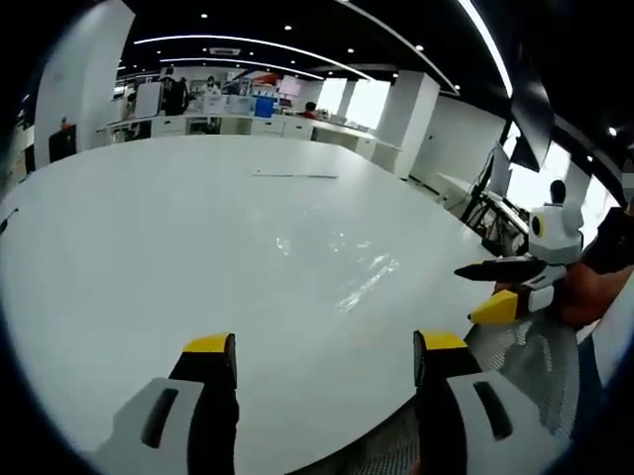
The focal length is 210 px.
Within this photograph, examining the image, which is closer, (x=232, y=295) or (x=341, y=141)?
(x=232, y=295)

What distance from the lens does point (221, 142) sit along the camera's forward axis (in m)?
0.763

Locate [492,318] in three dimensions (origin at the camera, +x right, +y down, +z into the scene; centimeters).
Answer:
(15.3, 7.3, 12.9)

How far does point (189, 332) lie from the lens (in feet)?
0.552

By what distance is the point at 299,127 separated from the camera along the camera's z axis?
2294mm

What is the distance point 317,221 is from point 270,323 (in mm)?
242

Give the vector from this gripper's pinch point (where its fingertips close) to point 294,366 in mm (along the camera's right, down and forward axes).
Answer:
(-24, 78, 52)

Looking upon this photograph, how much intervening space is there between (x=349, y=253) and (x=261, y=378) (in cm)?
24.5

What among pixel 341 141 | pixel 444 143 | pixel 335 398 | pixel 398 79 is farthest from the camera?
pixel 444 143

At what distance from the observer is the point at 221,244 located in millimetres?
289

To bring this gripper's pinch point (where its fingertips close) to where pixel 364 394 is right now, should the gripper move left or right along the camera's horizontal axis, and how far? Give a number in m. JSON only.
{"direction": "right", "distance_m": 0.045}

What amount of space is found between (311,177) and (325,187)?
0.072m

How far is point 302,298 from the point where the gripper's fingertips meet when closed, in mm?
132

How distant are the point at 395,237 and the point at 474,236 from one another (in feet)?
1.474

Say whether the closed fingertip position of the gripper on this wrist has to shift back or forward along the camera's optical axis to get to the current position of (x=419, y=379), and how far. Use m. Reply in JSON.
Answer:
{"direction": "back", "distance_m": 0.053}

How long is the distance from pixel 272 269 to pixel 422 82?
4.507m

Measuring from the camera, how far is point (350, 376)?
179 millimetres

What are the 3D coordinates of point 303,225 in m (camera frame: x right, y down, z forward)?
(-0.033, -0.021, 0.389)

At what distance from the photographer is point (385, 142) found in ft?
12.910

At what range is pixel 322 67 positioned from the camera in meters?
5.121

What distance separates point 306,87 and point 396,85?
12.410ft

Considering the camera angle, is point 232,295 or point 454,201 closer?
point 232,295

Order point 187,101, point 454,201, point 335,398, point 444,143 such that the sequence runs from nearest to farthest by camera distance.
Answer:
point 335,398, point 187,101, point 454,201, point 444,143

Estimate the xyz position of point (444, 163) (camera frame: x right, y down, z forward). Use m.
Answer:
(2.722, -1.607, 3.863)

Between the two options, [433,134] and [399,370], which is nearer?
[399,370]

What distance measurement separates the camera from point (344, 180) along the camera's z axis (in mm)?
677

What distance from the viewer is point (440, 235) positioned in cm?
53.1
